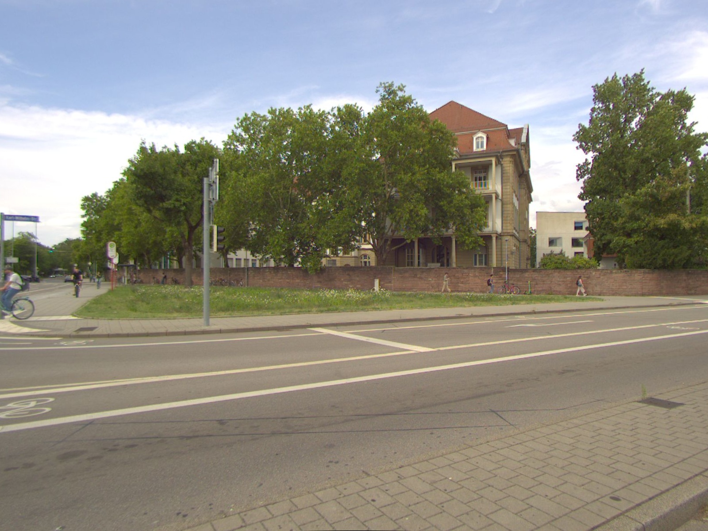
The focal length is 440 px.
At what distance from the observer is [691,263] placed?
4071cm

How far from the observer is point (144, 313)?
50.9ft

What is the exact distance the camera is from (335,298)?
21070 mm

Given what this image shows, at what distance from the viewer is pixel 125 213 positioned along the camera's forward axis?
56.7 meters

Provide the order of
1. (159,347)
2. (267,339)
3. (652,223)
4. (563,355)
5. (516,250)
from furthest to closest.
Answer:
(516,250)
(652,223)
(267,339)
(159,347)
(563,355)

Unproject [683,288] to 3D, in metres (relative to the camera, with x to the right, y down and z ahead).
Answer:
(30.74, 2.05, 40.07)

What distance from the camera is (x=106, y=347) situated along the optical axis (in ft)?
32.9

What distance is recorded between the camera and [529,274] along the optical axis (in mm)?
37867

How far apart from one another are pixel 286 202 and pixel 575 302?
31.8 m

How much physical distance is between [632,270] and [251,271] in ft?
127

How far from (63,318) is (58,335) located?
327 cm

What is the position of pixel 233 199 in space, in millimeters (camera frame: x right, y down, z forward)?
(-12428, -6521, 45318)

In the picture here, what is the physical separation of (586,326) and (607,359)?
20.2ft

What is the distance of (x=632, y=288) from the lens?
37996mm

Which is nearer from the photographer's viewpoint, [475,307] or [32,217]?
[32,217]

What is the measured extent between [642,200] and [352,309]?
3468 cm

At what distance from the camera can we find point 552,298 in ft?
87.2

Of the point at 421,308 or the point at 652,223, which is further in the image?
the point at 652,223

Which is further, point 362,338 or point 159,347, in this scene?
point 362,338

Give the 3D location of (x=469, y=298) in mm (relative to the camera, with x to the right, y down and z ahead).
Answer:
(6806, 1848, 25613)

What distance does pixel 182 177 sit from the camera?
2881cm

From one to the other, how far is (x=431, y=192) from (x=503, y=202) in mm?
14475

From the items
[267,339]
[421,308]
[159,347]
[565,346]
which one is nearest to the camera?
[565,346]
